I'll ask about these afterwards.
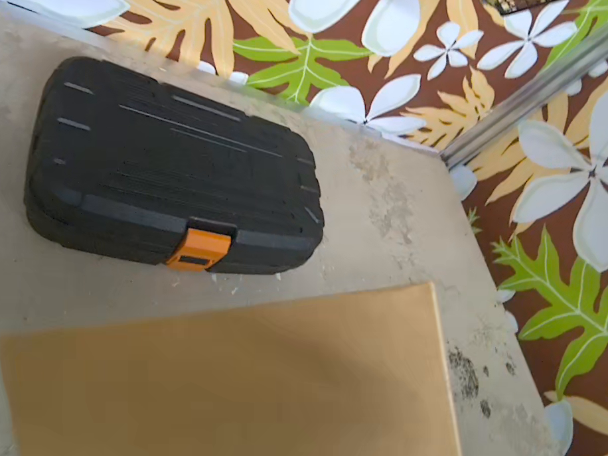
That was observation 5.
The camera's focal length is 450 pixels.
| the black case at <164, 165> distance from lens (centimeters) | 33.8 |
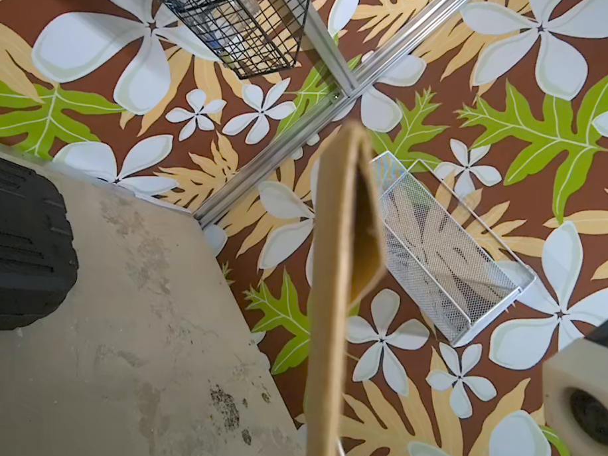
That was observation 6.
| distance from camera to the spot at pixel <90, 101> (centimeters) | 57.3 |
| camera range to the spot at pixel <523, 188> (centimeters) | 68.0 |
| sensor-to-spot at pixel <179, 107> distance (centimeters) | 66.0 |
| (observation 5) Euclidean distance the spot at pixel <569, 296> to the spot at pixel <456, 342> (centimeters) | 22.8 |
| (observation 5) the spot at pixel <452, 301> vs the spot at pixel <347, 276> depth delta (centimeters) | 9.9 |
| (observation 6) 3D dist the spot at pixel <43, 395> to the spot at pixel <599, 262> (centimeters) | 67.6 |
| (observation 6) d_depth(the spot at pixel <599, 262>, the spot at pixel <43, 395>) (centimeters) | 23.3 |
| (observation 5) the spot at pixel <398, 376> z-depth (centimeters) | 13.9 |
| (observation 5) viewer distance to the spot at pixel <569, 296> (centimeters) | 66.2 |
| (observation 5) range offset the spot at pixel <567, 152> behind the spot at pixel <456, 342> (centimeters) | 11.2 |
